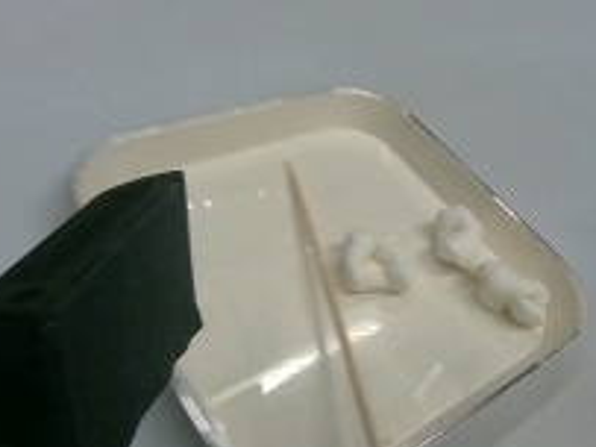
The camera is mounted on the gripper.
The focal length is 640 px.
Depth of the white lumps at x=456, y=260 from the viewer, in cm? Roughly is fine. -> Around 25 cm
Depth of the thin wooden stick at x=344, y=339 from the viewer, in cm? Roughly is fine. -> Around 21 cm
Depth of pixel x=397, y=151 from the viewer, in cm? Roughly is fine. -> Around 29 cm
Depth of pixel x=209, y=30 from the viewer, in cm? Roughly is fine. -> Around 33 cm
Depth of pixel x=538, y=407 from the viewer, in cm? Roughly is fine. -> Around 22 cm
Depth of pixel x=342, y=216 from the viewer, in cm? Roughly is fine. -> Around 26 cm
